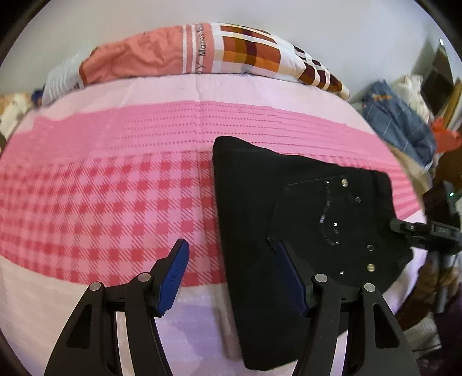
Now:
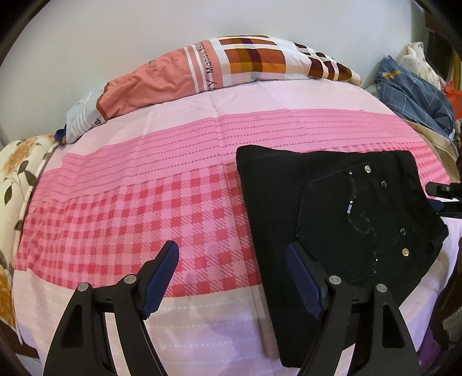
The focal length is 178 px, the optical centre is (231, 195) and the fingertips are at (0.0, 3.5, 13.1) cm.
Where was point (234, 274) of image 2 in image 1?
[197, 271]
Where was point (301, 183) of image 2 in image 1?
[278, 185]
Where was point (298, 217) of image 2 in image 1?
[272, 219]
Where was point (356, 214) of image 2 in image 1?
[328, 224]
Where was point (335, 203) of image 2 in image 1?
[308, 210]
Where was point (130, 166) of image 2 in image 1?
[100, 138]
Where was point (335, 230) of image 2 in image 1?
[303, 239]
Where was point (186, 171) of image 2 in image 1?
[157, 152]
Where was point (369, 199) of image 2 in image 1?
[342, 212]
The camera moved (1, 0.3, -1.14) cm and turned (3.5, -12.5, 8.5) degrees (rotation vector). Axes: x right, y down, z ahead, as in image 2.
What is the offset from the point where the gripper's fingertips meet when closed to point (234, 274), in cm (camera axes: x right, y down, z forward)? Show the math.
Match in image 1: (197, 271)
Lens distortion: too large to triangulate
Estimated depth: about 16.3 cm
Right of the camera: about 0.3 cm
Down from the camera: about 7.9 cm
From the fingertips = (right, down, depth) - fingertips = (0.3, 7.9, 16.3) - (0.0, 3.5, 13.1) = (0.3, 4.4, 3.2) cm
Between the fingers? no
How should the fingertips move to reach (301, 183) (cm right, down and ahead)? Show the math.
Match in image 1: (278, 185)
Lens distortion: too large to triangulate
Estimated depth: about 18.9 cm
Right of the camera: about 7.9 cm
Down from the camera: about -1.3 cm
From the fingertips = (right, down, depth) - fingertips = (7.9, -1.3, 18.9) - (0.0, 3.5, 13.1) = (7.9, -4.8, 5.8) cm
Between the fingers? no
